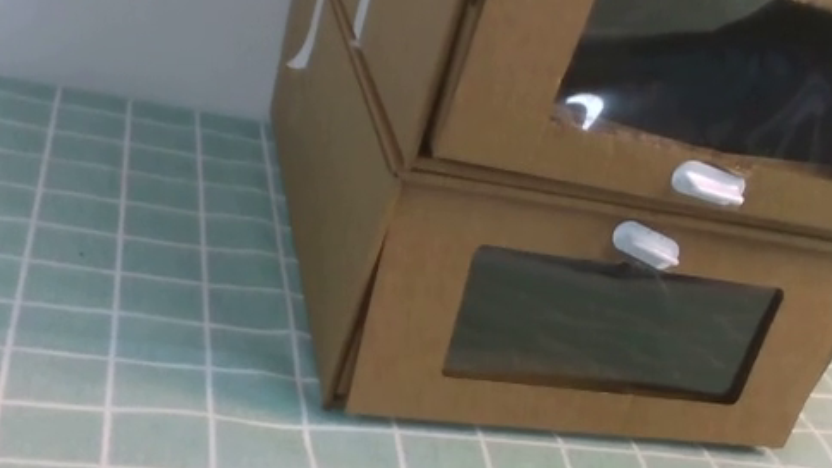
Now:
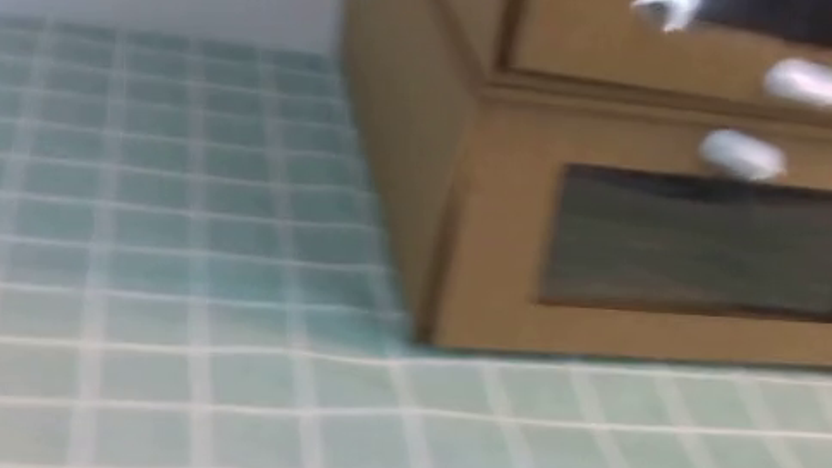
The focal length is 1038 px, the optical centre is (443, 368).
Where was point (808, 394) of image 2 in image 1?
out of view
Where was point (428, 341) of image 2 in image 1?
[339, 407]
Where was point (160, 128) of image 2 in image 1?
[90, 186]
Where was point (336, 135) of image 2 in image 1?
[264, 200]
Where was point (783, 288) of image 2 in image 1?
[679, 369]
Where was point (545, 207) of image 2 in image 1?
[453, 285]
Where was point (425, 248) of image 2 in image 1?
[338, 318]
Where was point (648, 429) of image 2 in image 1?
out of view
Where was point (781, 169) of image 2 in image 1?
[682, 260]
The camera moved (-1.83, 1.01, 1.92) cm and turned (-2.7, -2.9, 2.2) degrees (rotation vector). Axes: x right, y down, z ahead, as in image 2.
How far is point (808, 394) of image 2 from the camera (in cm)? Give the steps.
In image 1: out of view, so can't triangulate
Depth by eye ≈ 55.4 cm
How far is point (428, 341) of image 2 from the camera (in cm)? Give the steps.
In image 1: (339, 407)
Lens distortion: small
Without the rotation = (339, 407) rotated by (2.7, 2.9, -2.2) degrees = (393, 361)
Parallax in x = 393 - 428 = -35 px
Pixels from centre = 393 - 443 = -50 px
Depth = (focal length * move right - pixels from centre * move ahead) / parallax = (1038 * (-1.83) - (-50) * 1.92) / (-35) = (-1899.54 - (-96)) / (-35) = -1803.54 / (-35) = 51.5 cm
